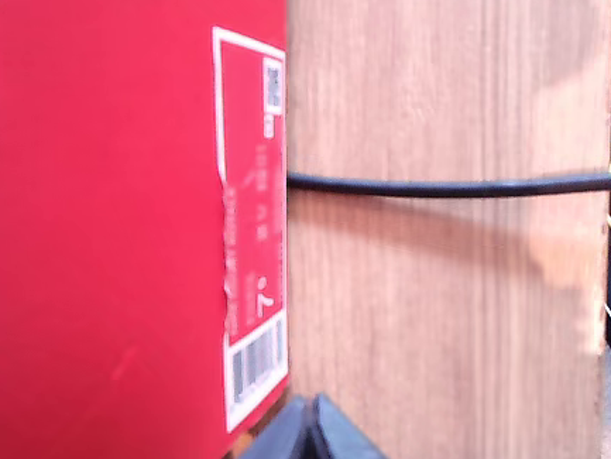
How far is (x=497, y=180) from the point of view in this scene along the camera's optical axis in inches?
6.43

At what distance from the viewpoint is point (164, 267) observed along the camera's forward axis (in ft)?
0.382

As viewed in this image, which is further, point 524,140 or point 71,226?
point 524,140

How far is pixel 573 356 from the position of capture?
16.0 cm

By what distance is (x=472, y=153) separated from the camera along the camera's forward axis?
166 mm

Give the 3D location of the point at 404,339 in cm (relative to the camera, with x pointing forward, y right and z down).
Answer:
(17.4, 2.7, 3.0)

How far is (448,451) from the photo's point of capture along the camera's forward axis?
17.1 cm

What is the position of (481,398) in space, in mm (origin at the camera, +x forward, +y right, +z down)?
(168, 47, 45)

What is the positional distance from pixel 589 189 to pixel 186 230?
9.1 cm

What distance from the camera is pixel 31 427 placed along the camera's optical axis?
8.7 centimetres

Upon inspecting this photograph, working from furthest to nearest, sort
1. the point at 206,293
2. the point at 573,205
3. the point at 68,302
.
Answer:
the point at 573,205 > the point at 206,293 > the point at 68,302

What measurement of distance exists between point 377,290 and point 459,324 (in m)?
0.024

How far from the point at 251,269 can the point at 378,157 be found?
4.8 centimetres

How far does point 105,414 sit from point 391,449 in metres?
0.100

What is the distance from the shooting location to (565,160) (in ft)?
0.520

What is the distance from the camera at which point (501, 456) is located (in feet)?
0.546

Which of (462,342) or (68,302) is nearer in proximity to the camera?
(68,302)

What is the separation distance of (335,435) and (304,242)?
0.082m

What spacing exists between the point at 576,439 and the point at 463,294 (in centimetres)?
4.6

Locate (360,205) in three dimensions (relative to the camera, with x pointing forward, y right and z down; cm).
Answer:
(17.6, 1.5, -0.7)

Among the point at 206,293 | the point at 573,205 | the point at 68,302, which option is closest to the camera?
the point at 68,302

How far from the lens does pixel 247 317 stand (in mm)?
153

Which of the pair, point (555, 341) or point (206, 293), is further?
point (555, 341)
